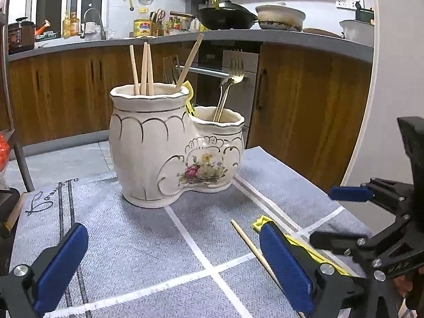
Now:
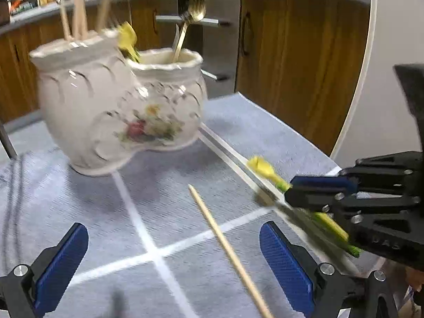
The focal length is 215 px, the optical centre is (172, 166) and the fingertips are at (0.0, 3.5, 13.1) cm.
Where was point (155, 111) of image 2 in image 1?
[208, 158]
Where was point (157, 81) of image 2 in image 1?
[213, 134]
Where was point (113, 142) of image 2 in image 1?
[174, 181]
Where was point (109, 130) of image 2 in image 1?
[174, 170]
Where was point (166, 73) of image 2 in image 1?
[220, 129]
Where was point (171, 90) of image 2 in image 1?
[222, 142]
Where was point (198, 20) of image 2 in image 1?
[235, 82]
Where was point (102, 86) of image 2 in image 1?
[176, 134]
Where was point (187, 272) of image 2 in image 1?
[238, 282]
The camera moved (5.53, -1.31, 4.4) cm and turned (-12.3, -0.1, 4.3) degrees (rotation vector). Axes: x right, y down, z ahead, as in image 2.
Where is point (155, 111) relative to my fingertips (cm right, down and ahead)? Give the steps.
Match in image 1: (208, 158)
Lens distortion: small
With the camera's turn undone = (208, 158) rotated by (12.3, 0.1, -4.3) degrees = (207, 108)
Disparity in x = 207 - 155 = 52 px
Pixels from centre = 207 - 172 = 35 px
Depth = (focal length * move right - pixels from centre * move ahead) / disparity = (215 * 5.53 - 35 * 4.4) / 52 = (1188.95 - 154) / 52 = 1034.95 / 52 = 19.9 cm
Right of the camera = (x - centre x) * depth / focal length = (155 - 172) * 19.9 / 215 = -1.6 cm
Down from the camera = (y - centre y) * depth / focal length = (111 - 166) * 19.9 / 215 = -5.1 cm
From the fingertips = (right, down, depth) - fingertips = (-1.6, -5.1, 19.9) - (0.0, 3.5, 13.1) = (-1.6, -8.6, 6.8) cm
Between the fingers? no
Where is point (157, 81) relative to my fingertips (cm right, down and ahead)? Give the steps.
Match in image 1: (213, 134)
Lens distortion: small
With the camera's turn undone = (213, 134) rotated by (12.3, 0.1, -4.3) degrees = (211, 81)
Disparity in x = 211 - 157 = 54 px
Pixels from centre = 211 - 172 = 39 px
Depth = (focal length * move right - pixels from centre * move ahead) / disparity = (215 * 5.53 - 39 * 4.4) / 54 = (1188.95 - 171.6) / 54 = 1017.35 / 54 = 18.8 cm
Right of the camera ~ -1.3 cm
Down from the camera ~ -7.9 cm
From the fingertips = (right, down, depth) - fingertips = (-1.3, -7.9, 18.8) - (0.0, 3.5, 13.1) = (-1.3, -11.4, 5.7) cm
Between the fingers? no
